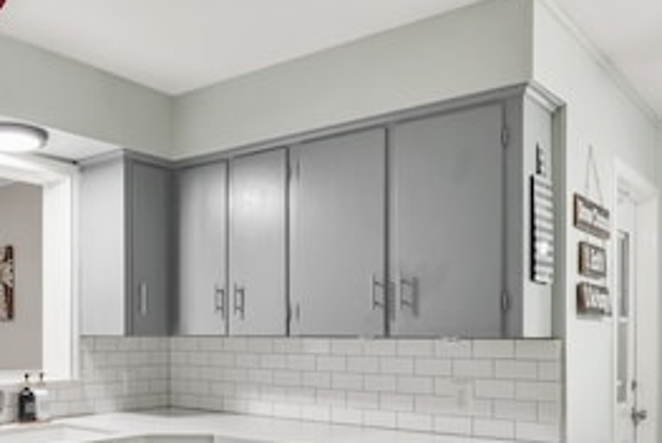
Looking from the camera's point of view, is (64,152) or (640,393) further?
(640,393)

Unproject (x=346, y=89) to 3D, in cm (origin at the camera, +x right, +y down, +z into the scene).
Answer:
(3, -54, 335)

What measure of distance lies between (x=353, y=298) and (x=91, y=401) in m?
1.43

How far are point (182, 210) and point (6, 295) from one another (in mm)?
1082

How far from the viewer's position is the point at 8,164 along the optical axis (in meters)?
3.46

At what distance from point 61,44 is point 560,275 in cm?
220

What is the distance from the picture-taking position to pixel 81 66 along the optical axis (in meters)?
3.37

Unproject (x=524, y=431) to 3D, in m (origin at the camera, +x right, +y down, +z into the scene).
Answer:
(0.72, 0.82, 3.08)

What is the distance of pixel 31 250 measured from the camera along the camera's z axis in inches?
149

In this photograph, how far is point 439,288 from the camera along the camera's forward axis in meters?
3.03

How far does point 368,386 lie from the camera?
3.48 meters

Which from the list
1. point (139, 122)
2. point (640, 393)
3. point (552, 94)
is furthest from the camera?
point (640, 393)

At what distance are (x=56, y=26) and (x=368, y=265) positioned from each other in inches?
62.5

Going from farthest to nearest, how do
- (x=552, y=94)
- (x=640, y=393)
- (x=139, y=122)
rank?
(x=640, y=393) → (x=139, y=122) → (x=552, y=94)

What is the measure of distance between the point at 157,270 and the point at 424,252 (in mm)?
1355

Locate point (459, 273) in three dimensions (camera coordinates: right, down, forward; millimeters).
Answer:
(448, 207, 3000)

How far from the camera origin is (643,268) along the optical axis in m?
4.57

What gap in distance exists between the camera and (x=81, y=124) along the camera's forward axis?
333 centimetres

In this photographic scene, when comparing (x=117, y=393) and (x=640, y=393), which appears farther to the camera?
(x=640, y=393)

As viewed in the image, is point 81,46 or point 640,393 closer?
point 81,46

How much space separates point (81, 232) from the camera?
12.0 ft

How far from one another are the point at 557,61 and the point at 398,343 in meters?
1.25

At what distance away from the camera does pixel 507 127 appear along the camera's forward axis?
9.82ft
